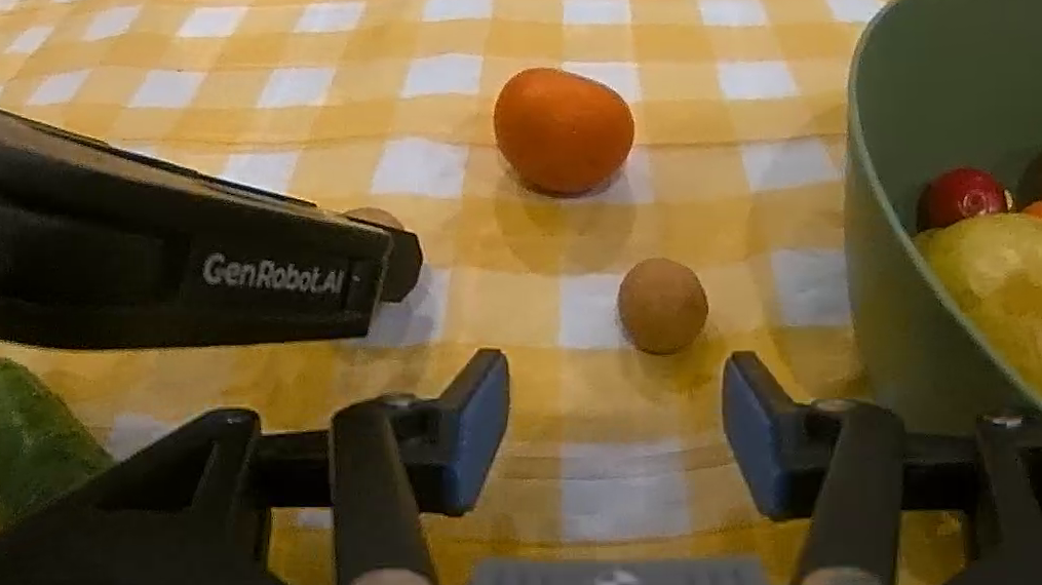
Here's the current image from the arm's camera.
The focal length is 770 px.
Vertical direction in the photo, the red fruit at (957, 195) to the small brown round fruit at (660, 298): down.
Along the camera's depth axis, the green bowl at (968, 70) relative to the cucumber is farther.
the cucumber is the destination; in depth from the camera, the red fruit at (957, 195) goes closer
